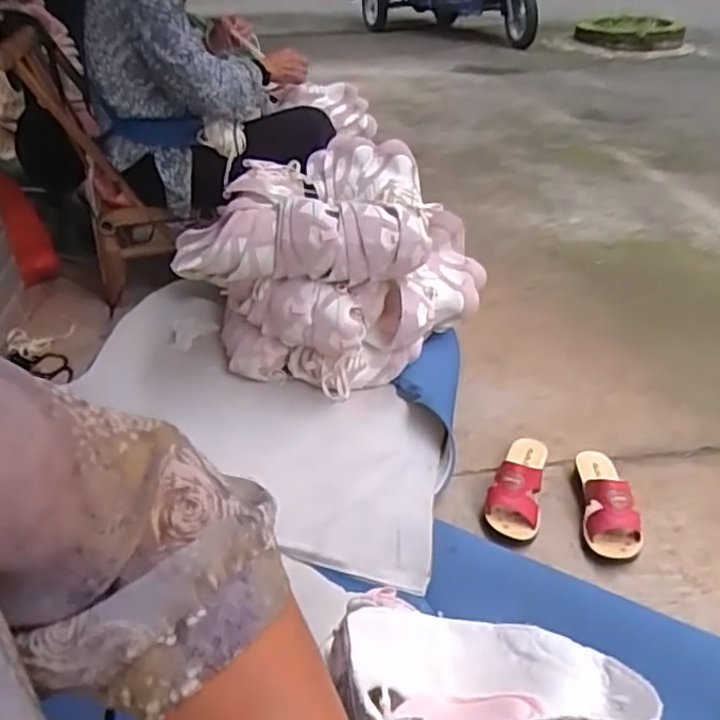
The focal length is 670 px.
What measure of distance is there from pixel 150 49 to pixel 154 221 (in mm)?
364

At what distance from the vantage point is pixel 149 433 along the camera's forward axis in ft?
0.922

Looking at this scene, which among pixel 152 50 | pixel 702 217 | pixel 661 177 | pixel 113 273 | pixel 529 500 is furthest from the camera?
pixel 661 177

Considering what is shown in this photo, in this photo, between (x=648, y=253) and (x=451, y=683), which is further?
(x=648, y=253)

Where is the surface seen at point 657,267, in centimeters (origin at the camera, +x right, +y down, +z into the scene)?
(80.6, -25.2, 182.4)

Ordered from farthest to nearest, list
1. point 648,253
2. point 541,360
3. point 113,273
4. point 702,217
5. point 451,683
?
point 702,217 → point 648,253 → point 113,273 → point 541,360 → point 451,683

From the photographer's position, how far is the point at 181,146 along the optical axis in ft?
4.571

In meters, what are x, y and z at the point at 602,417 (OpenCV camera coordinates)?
(0.466, 0.111, 1.294)

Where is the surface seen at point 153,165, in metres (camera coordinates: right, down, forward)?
(-0.434, -0.409, 1.415)

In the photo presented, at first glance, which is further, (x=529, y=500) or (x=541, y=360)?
(x=541, y=360)

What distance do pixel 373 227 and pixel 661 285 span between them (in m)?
0.928

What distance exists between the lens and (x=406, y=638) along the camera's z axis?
1.749ft

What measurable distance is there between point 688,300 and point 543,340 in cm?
48.0

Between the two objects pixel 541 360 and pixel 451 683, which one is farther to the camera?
pixel 541 360

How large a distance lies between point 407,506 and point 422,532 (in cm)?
5.4

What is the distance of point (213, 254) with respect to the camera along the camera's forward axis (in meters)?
1.197

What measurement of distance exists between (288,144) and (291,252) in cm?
48.3

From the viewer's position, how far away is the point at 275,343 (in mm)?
1283

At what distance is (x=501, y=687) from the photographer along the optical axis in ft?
1.613

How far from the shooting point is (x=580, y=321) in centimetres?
154.5

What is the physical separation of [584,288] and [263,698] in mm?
1589

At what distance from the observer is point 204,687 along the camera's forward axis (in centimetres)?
24.5

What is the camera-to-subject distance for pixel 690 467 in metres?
1.181
